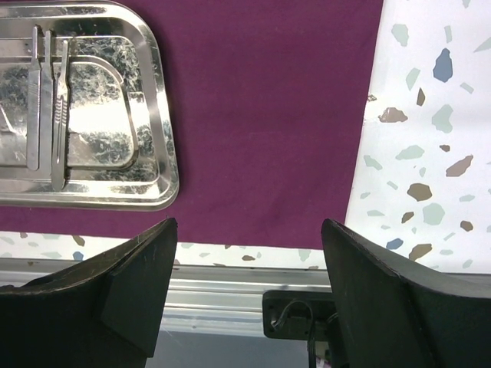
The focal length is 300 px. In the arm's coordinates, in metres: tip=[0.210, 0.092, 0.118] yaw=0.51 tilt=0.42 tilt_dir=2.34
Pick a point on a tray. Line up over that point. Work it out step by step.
Tray: at (120, 159)
Spot straight below the gripper: (264, 151)
Error right in the picture ≈ -0.125 m
Error up in the picture ≈ -0.011 m
Picture right, in the arm's axes = (cos(yaw), sin(yaw)) = (cos(0.51), sin(0.51)) = (0.873, 0.488)
Picture up, in the arm's axes = (-sin(yaw), cos(yaw)) = (-0.488, 0.873)
Move = error right × picture right + error up × picture up = -0.125 × (0.873, 0.488) + (-0.011) × (-0.488, 0.873) = (-0.104, -0.071) m
New position = tip + move = (0.210, 0.092) + (-0.104, -0.071) = (0.106, 0.021) m
Length of the move = √((-0.104)² + (-0.071)²) = 0.126 m
Already lined up (within 0.02 m)? 0.126 ≥ 0.02, so no
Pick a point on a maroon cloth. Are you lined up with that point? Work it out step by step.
Maroon cloth: at (268, 77)
Spot straight below the gripper: (264, 151)
Error right in the picture ≈ 0.002 m
Error up in the picture ≈ 0.057 m
Picture right, in the arm's axes = (cos(yaw), sin(yaw)) = (cos(0.51), sin(0.51)) = (0.873, 0.488)
Picture up, in the arm's axes = (-sin(yaw), cos(yaw)) = (-0.488, 0.873)
Move = error right × picture right + error up × picture up = 0.002 × (0.873, 0.488) + 0.057 × (-0.488, 0.873) = (-0.026, 0.051) m
New position = tip + move = (0.210, 0.092) + (-0.026, 0.051) = (0.184, 0.143) m
Length of the move = √((-0.026)² + 0.051²) = 0.057 m
Lined up (within 0.02 m)? 0.057 ≥ 0.02, so no
